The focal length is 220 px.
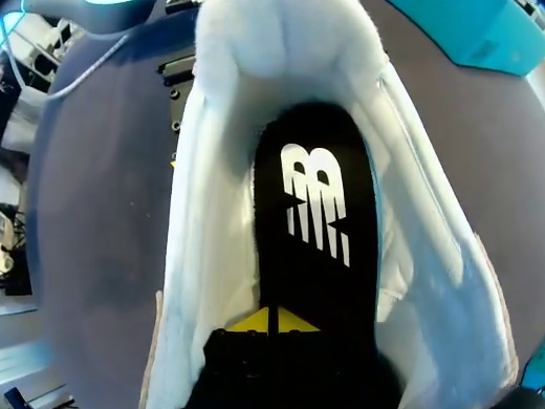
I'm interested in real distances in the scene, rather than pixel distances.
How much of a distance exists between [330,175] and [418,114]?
12.5cm

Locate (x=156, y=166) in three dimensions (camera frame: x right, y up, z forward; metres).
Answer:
(-0.092, 0.032, 0.158)

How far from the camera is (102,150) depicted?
0.563 ft

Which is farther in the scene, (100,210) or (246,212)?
(100,210)

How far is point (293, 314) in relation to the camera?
0.10 m

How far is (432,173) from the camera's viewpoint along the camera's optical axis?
54mm

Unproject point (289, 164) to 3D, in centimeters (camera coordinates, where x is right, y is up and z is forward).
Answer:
(0.8, 2.0, 10.5)

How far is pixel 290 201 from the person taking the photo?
0.341ft

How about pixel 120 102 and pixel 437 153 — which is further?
pixel 120 102

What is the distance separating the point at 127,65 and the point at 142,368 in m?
0.34

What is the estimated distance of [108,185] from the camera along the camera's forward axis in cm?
16.2

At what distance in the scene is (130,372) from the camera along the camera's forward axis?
12.6cm

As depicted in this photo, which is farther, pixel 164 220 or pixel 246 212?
pixel 164 220

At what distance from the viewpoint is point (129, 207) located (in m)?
0.15

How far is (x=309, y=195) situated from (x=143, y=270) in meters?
0.14

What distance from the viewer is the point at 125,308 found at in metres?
0.14

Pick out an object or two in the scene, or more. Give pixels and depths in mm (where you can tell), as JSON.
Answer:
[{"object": "black insole", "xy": [318, 201], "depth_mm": 100}, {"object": "shoe", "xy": [199, 242]}]

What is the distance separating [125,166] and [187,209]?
15.2 cm
